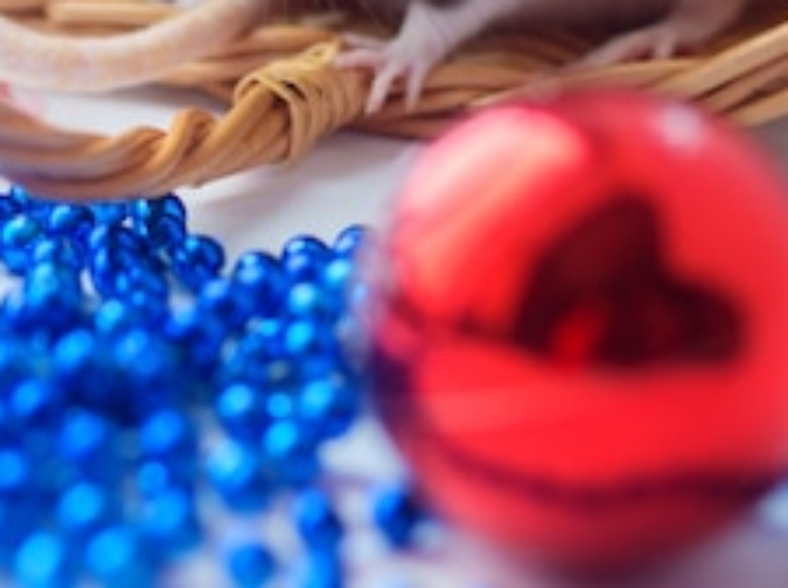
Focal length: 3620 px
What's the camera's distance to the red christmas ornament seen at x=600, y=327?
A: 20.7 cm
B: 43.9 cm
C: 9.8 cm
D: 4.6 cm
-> B
